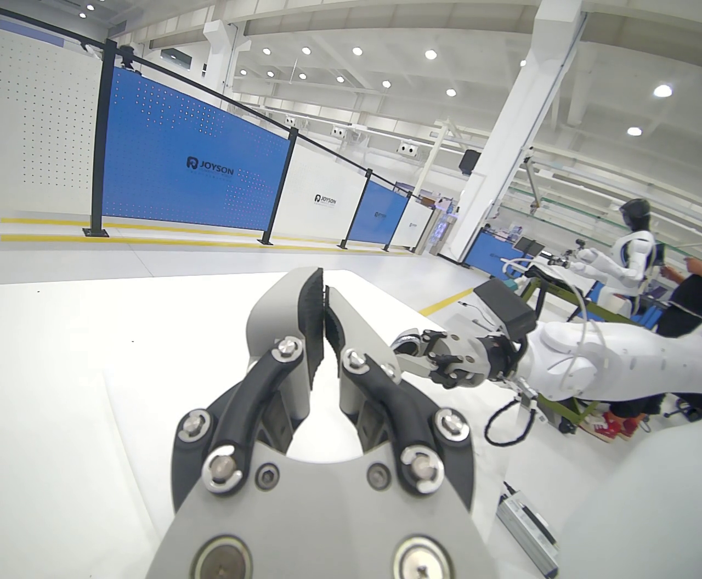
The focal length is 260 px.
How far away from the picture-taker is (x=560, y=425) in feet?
5.41

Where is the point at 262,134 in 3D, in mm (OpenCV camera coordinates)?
(-596, -1372, 2230)

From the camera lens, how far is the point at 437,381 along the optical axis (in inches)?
12.78

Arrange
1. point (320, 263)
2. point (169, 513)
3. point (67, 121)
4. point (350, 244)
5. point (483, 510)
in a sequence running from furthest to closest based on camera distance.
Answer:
1. point (350, 244)
2. point (320, 263)
3. point (67, 121)
4. point (483, 510)
5. point (169, 513)

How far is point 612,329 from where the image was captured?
340 mm

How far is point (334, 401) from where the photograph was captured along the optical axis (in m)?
0.36

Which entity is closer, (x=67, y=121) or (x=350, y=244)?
(x=67, y=121)

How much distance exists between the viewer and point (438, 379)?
32.3cm

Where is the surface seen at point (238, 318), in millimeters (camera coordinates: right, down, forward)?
(-161, 45, 451)

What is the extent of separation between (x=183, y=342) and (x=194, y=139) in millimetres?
2086

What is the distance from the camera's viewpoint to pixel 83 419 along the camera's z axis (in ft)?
0.74

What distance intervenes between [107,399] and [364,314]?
0.50 metres

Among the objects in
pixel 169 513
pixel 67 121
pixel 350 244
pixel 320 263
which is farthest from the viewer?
pixel 350 244

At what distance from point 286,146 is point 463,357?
265.1 cm

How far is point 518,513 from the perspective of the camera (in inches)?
35.46

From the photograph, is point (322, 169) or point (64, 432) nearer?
point (64, 432)

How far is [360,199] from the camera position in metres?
3.74

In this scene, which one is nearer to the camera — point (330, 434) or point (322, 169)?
point (330, 434)

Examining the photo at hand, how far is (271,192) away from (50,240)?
5.674 feet

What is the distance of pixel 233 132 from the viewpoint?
2.04 m

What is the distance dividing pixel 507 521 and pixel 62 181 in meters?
2.81

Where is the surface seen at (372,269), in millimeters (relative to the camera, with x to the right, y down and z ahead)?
(524, -293, 3372)

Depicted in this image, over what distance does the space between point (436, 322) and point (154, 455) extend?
8.858 feet
